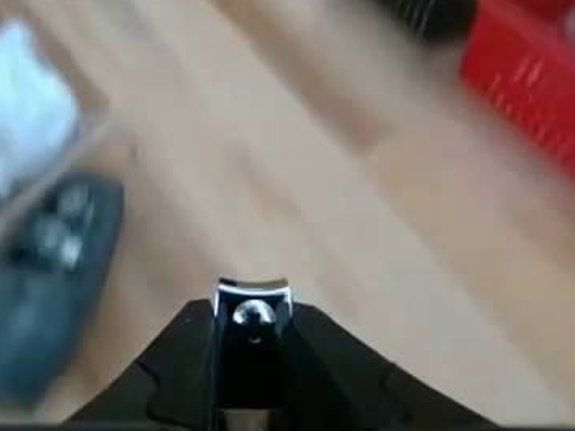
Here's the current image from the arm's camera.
(1) What's the z-distance of the thin silver tube at <250, 321> from the camera? In centimetres, please.
Solution: 10 cm
(2) What's the z-distance of the point at <385, 133> from the camera? In centimetres, please.
Solution: 30 cm
(3) What's the z-distance of the point at <430, 294> from the camera? In centimetres, please.
Solution: 25 cm
